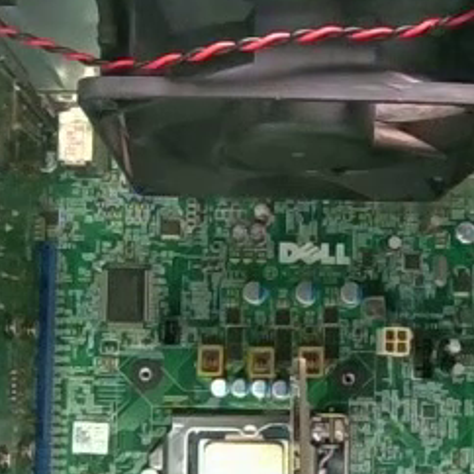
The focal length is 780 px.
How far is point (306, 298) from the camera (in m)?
0.285
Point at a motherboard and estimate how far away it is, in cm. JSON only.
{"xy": [65, 461], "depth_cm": 28.7}
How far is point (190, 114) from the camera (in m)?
0.179
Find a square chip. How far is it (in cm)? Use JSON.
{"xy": [126, 281], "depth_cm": 28.9}
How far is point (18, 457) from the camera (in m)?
0.256
